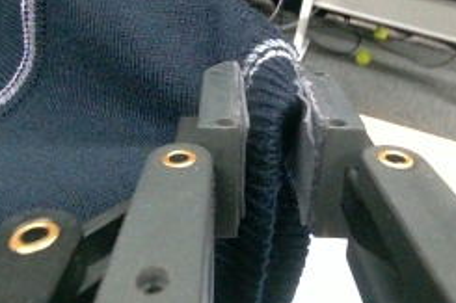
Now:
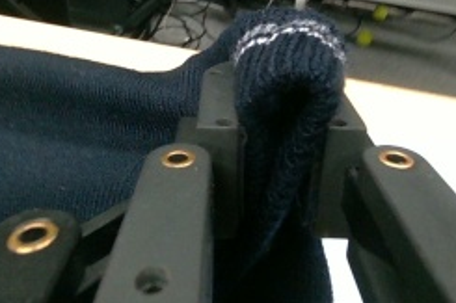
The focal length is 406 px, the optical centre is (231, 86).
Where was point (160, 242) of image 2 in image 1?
on the gripper
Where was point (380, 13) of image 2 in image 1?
[380, 34]
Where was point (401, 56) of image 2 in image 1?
[397, 79]
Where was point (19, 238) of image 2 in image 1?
on the gripper
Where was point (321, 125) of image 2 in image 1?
on the gripper
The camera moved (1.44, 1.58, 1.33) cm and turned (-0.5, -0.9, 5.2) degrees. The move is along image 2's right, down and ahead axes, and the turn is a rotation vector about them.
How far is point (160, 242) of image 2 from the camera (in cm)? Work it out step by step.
In image 1: it moves with the camera, so can't triangulate
Depth by eye ≈ 5.4 cm
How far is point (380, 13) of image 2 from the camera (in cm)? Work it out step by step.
In image 1: (380, 34)
Lens distortion: small
Without the rotation = (380, 34) rotated by (0.5, 0.9, -5.2) degrees = (382, 16)
Shift in y = 16 − 13 = 3 px, too small to triangulate
Depth by eye ≈ 186.9 cm
